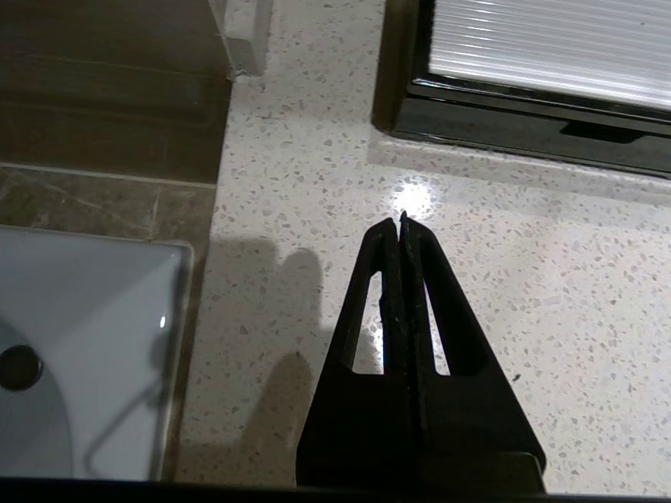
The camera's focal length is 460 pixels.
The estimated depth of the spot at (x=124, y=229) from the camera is 21 inches.
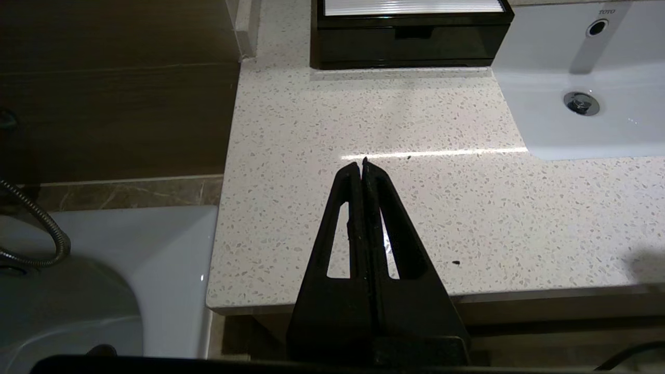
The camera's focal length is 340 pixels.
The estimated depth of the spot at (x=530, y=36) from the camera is 21 inches.
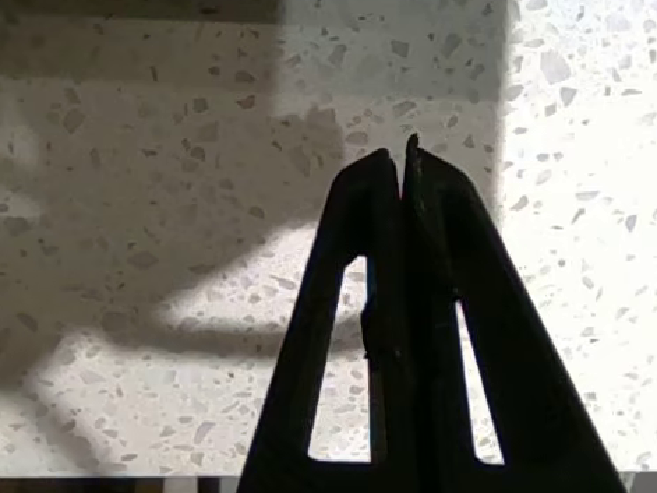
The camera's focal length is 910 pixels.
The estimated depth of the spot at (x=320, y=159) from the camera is 8 inches.
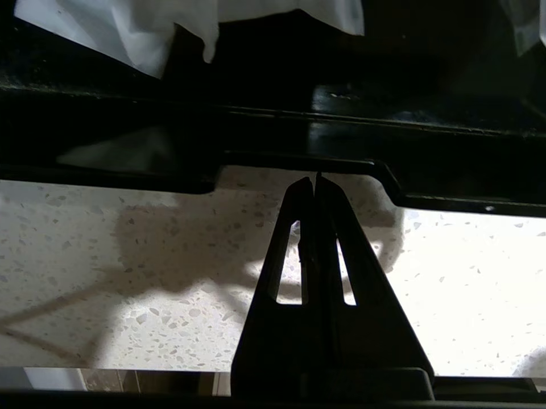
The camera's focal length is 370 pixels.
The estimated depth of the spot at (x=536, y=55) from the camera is 5 inches.
